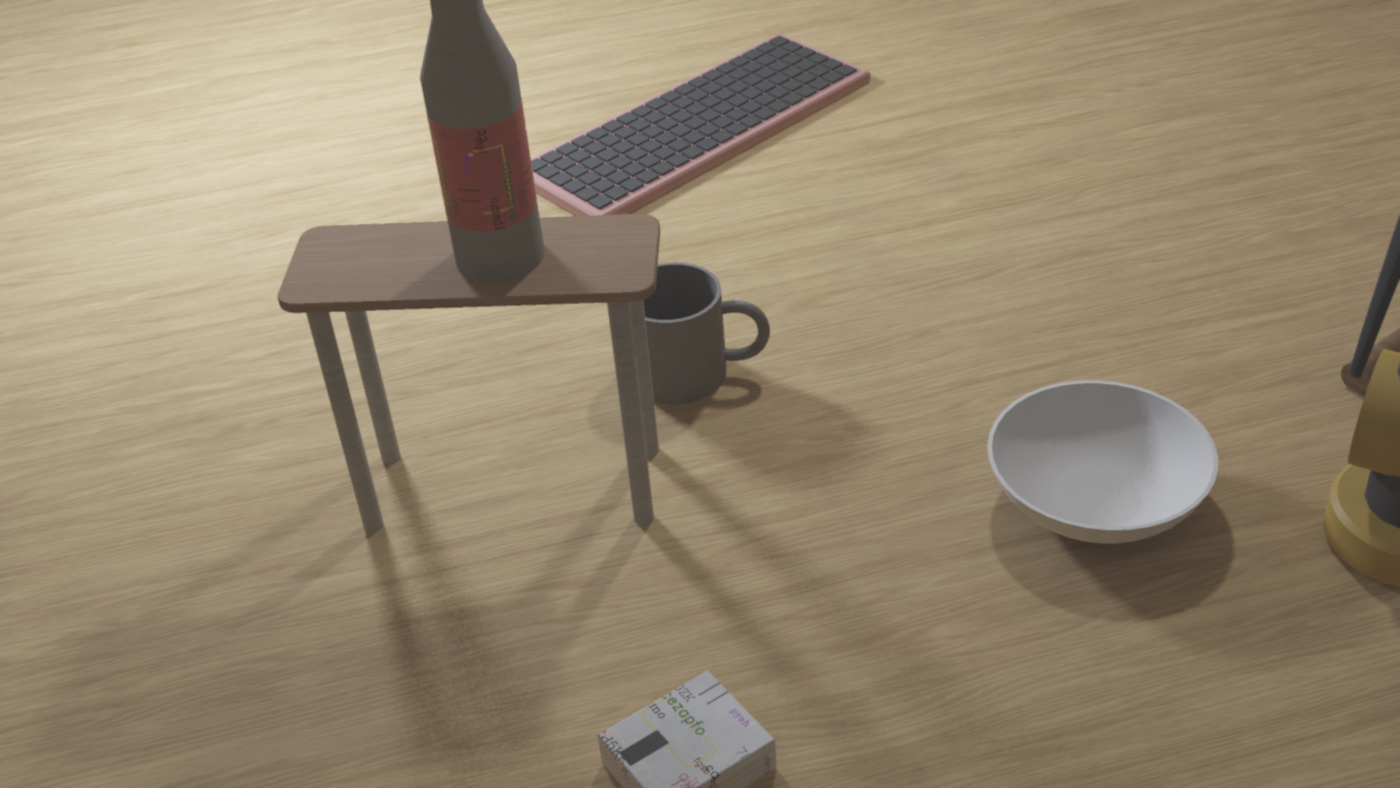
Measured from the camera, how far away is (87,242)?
1538 millimetres

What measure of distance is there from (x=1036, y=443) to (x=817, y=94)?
552 mm

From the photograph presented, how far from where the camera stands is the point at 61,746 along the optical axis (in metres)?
1.073

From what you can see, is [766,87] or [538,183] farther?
[766,87]

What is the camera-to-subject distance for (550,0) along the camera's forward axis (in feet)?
6.117

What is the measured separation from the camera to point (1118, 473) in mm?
1201

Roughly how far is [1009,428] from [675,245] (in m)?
0.398

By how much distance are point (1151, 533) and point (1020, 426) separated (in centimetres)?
13.9

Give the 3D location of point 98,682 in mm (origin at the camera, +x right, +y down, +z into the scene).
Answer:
(-405, 194, 1114)

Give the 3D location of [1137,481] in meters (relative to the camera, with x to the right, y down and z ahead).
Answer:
(0.316, 0.063, 1.193)

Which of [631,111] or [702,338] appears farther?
[631,111]

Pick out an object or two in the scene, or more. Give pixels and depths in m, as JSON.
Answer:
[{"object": "keyboard", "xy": [692, 127], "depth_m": 1.596}, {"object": "box", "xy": [689, 741], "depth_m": 1.007}]

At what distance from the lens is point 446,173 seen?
1038mm

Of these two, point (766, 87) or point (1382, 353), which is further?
point (766, 87)

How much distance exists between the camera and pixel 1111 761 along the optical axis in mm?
1010

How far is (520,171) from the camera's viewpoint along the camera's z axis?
1043 mm

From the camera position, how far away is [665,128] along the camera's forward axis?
5.238 ft

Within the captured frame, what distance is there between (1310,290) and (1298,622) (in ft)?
1.239
